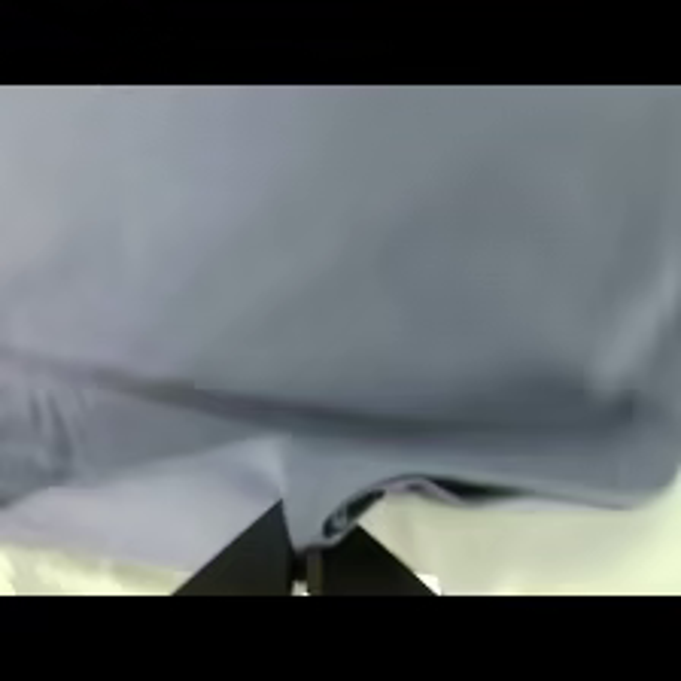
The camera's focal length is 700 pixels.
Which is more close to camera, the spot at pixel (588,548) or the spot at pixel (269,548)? the spot at pixel (269,548)
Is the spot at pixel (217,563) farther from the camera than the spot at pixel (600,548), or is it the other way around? the spot at pixel (600,548)
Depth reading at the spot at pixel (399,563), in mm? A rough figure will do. 146 millimeters
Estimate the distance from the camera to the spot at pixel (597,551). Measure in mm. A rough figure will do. 250 millimeters
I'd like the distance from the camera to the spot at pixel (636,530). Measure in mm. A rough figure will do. 242 millimeters
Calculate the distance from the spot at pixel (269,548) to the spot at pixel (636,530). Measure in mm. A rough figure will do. 153 millimeters
